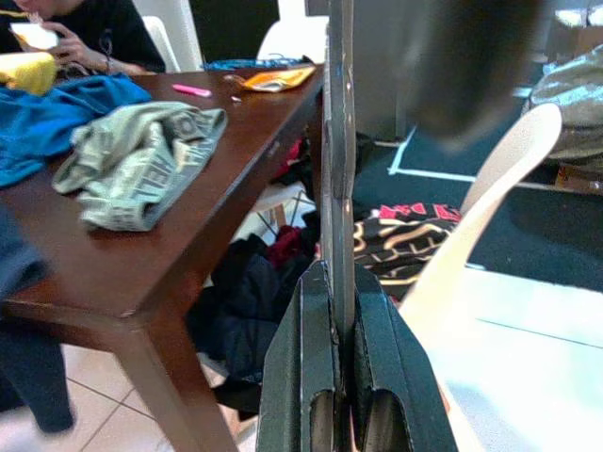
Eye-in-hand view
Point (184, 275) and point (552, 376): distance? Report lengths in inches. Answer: 39.6
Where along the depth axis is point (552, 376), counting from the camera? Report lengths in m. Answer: 0.943
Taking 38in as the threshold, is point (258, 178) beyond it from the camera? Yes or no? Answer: no
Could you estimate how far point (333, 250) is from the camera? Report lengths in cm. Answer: 8.4
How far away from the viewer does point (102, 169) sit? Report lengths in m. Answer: 0.411
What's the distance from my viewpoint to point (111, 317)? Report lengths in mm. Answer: 257
